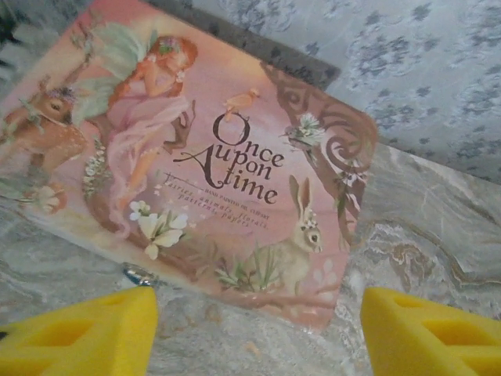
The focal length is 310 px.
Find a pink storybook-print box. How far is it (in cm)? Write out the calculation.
Location: (159, 148)
Edge pixels: (21, 83), (352, 233)
Apparent span = √((352 − 21)² + (233 − 83)²) = 363 px
Physical span ≈ 24.0 cm
Depth = focal length × physical span / apparent span = 310 × 24.0 / 363 = 20.5 cm
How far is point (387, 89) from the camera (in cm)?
30.2
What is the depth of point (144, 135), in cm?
20.3
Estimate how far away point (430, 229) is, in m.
0.341
